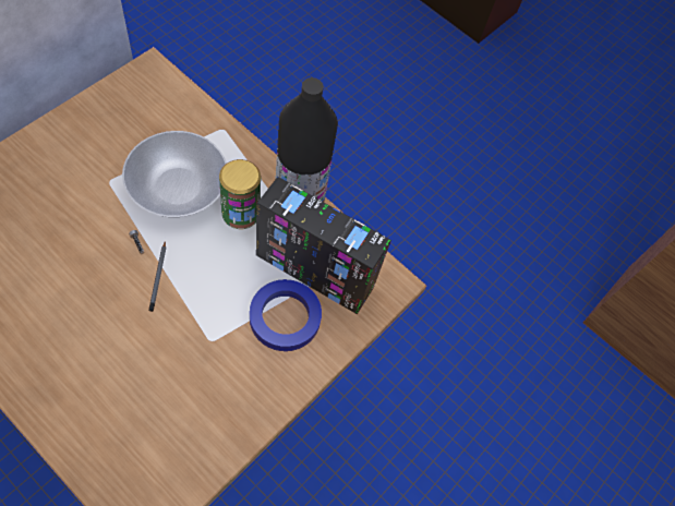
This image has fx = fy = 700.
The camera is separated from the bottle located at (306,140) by 1023 mm.
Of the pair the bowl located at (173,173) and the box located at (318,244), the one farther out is the bowl.
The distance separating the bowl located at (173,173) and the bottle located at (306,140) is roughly 333 mm.
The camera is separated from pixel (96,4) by 1342 mm.
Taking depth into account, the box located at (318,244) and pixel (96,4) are 696 mm apart.
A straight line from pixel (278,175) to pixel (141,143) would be 265 mm long.
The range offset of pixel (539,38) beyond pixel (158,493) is 1517 mm.
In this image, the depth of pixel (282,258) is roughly 1148 mm.
